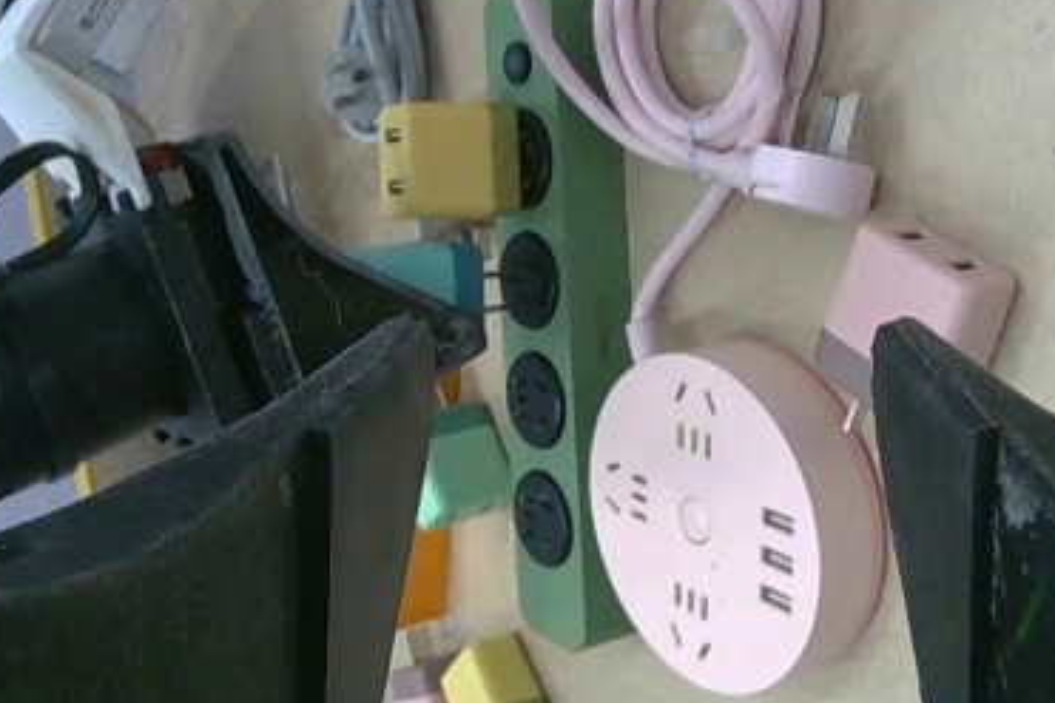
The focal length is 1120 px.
Prompt: If you cropped inward from the left edge of this photo, which would be cut off first, the pink charger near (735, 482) or the green power strip?
Response: the green power strip

Prompt: After mirroring the image left-to-right, would the plug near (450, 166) sit to the left or right of the pink charger?
Response: right

Prompt: For a loop over y counting down from height-1 in top-left-origin pixel coordinates, which is reached first, the pink charger or the plug?
Response: the pink charger

